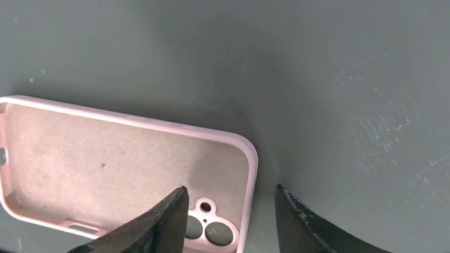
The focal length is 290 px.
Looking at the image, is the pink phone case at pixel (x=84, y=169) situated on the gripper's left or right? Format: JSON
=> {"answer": "left"}
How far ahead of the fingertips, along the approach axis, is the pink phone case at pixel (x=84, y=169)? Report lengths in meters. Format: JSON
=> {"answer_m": 0.023}
